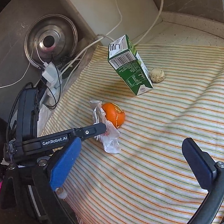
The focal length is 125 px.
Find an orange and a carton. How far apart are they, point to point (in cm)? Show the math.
Orange: pixel (113, 115), depth ~ 21.3 cm
Carton: pixel (129, 65), depth ~ 20.8 cm
Gap in the image plane ~ 9.0 cm
Depth gap = 21.3 - 20.8 = 0.5 cm
Total distance = sqrt(gap in the image plane**2 + depth gap**2) = sqrt(9.0**2 + 0.5**2) = 9.0 cm
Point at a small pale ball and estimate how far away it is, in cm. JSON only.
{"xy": [158, 75], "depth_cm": 24.6}
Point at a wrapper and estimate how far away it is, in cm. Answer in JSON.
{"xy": [107, 132], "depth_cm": 20.4}
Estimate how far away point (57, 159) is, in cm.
6.9
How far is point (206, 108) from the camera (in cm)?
17.5
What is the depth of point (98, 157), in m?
0.211
